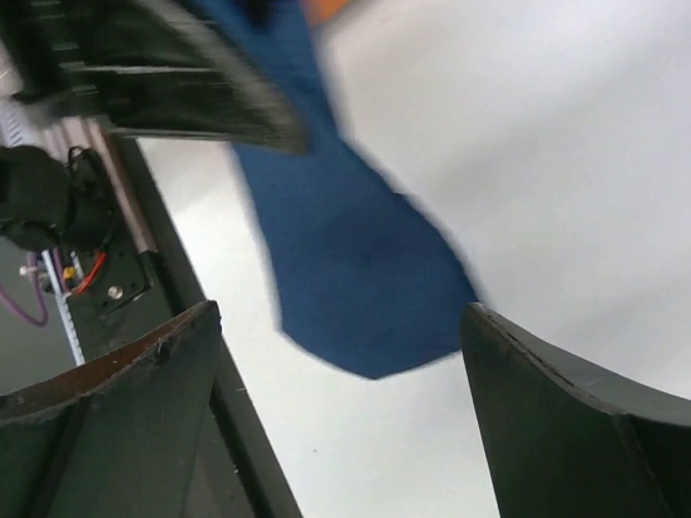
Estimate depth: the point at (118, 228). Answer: Around 54.9 cm
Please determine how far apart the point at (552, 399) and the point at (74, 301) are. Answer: Around 58.3 cm
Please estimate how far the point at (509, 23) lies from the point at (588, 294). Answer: Around 27.3 cm
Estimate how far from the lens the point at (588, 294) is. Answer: Around 41.3 cm
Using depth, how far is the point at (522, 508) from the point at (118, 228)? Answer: Around 54.2 cm
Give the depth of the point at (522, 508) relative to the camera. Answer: Around 10.0 cm
